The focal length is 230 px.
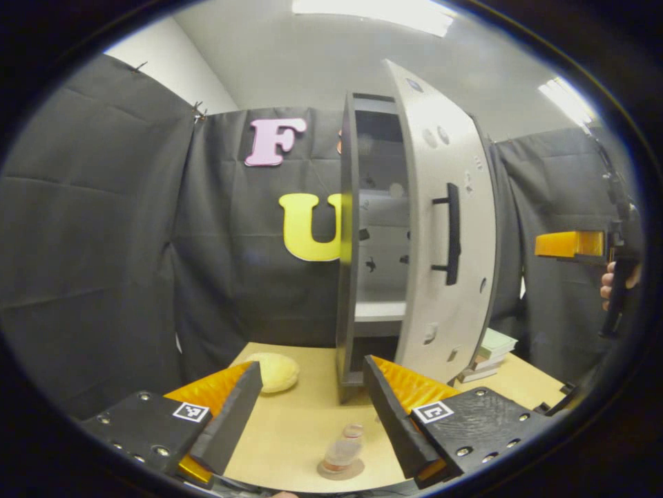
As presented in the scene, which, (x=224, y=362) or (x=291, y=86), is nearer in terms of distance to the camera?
(x=224, y=362)

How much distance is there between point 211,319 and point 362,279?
71.8 centimetres

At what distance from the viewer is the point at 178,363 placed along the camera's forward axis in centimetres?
69.8

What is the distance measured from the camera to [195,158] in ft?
2.94

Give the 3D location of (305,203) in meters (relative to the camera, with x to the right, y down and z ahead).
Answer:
(-0.109, -0.223, 0.919)

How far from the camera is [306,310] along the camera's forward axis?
90.0 centimetres

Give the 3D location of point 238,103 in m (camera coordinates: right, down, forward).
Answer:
(-1.156, -2.180, 2.101)

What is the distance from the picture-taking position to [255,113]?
0.99 metres

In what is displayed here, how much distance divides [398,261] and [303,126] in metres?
0.92

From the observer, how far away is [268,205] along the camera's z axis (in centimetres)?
91.7

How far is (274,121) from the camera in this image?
1002 millimetres

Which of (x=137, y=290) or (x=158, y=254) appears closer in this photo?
(x=137, y=290)

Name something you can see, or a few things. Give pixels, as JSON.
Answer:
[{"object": "bottle", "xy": [344, 449]}]

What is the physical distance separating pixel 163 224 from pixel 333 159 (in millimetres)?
869

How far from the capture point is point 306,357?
31.79 inches

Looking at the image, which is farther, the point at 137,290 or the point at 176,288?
the point at 176,288

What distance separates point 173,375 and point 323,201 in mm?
1132

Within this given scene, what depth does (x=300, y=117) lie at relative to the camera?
40.15 inches
